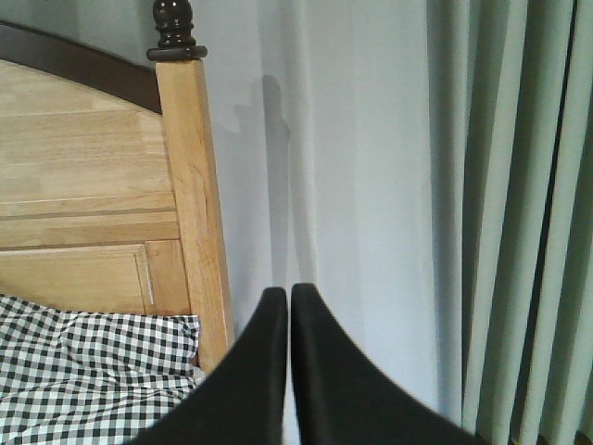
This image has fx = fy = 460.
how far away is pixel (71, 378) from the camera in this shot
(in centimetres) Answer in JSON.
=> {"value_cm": 72.9}
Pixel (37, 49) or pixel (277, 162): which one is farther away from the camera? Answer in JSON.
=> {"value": "pixel (277, 162)"}
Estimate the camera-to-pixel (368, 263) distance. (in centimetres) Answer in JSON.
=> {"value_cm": 89.7}
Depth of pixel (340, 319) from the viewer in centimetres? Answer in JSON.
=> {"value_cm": 89.8}
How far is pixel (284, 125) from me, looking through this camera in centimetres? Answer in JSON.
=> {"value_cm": 85.6}
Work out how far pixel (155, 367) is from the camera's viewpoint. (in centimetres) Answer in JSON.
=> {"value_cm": 77.9}
